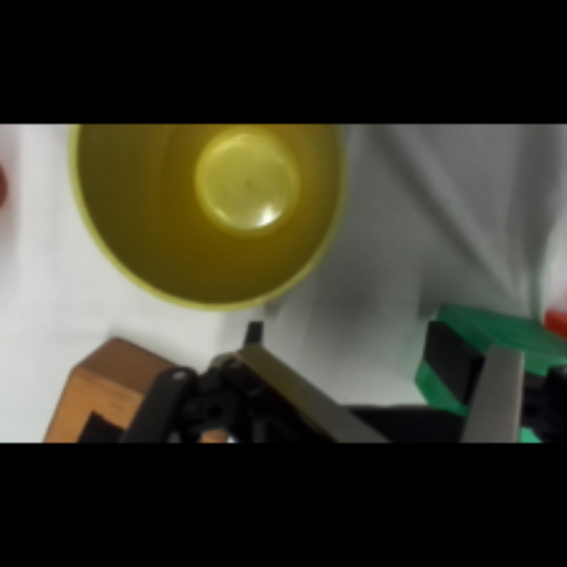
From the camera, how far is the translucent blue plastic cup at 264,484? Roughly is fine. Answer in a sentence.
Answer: I don't see the translucent blue plastic cup anywhere in the frame.
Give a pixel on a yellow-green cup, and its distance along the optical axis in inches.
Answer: 208,208, 7 inches
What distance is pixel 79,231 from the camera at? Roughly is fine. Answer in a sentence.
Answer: Measured from the camera, pixel 79,231 is 7 inches away.
